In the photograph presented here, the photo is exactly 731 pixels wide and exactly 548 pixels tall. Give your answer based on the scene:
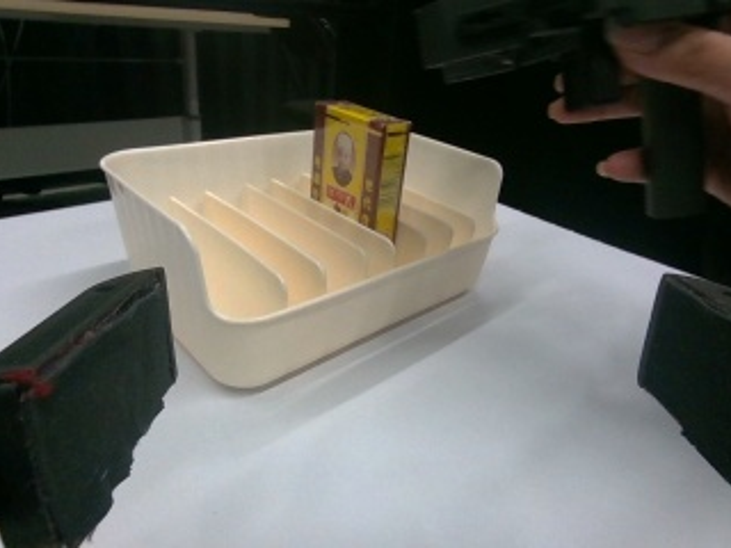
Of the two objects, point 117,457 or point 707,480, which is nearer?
point 117,457

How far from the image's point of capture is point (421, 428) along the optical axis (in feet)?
0.807

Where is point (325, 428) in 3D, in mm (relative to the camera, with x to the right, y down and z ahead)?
(-19, 75, 239)

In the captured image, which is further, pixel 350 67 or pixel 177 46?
pixel 177 46

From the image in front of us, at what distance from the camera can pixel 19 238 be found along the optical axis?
0.372 metres

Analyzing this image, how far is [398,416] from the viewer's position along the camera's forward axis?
9.91 inches

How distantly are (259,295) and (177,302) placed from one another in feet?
0.140

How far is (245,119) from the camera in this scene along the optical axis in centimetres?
246.4

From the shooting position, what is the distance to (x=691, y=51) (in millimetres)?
188

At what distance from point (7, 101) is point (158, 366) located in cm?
198.7

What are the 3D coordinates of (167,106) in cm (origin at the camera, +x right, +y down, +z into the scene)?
(-79.7, -67.8, 198.9)

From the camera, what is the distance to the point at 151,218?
0.756 ft

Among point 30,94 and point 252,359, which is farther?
point 30,94

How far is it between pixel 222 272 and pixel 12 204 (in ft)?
6.852

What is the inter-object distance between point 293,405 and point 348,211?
0.124 metres

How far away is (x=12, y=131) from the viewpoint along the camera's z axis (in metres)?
1.477

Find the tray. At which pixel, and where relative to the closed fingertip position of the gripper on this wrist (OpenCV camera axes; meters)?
(254, 332), offset (-0.059, 0.019, 0.114)

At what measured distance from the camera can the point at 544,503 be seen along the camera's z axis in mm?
215
